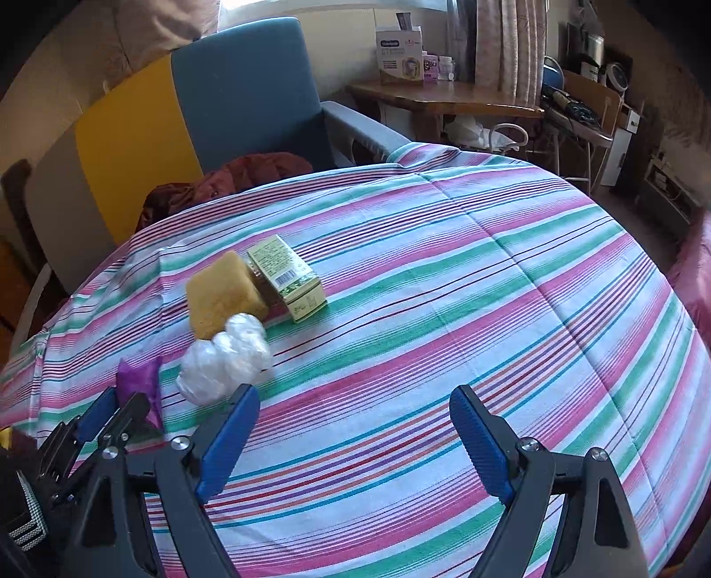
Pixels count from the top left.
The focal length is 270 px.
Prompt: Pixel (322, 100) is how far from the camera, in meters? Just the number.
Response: 0.815

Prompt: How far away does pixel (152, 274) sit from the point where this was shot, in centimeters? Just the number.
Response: 25.2

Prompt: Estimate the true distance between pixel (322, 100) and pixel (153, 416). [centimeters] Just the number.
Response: 110.8

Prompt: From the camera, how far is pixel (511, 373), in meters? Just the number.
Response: 0.163

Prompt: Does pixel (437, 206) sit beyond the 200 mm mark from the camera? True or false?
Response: True

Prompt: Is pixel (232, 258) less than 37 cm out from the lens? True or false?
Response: True

